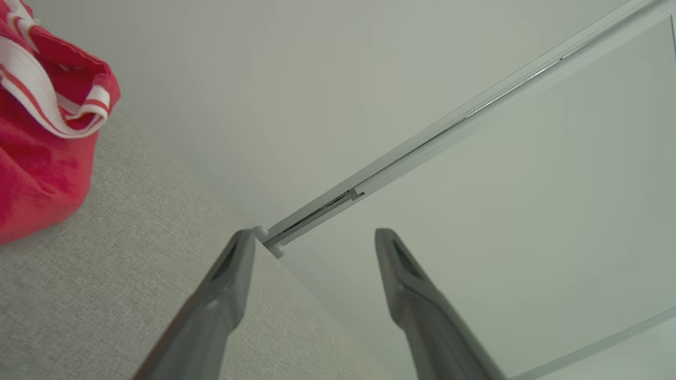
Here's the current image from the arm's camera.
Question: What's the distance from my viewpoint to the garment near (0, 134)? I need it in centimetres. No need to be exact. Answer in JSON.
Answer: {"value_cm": 15}

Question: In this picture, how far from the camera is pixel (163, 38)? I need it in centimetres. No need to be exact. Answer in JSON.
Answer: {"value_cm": 58}

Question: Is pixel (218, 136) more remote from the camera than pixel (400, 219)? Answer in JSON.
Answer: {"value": false}

